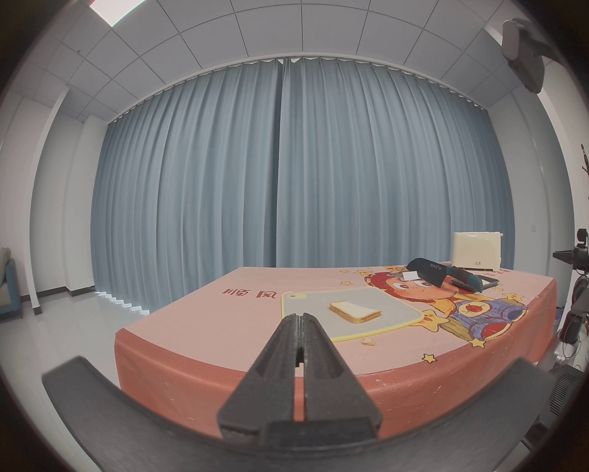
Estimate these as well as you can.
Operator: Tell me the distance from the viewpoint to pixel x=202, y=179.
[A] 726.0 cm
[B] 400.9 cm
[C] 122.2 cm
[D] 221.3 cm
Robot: C
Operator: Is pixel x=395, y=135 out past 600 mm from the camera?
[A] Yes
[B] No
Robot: A
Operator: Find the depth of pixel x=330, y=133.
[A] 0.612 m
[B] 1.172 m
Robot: B
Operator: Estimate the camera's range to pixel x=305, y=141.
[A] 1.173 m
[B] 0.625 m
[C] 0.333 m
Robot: A
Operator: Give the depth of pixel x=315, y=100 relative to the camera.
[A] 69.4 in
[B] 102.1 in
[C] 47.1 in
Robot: C
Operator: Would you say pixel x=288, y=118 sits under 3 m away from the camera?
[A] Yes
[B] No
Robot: A
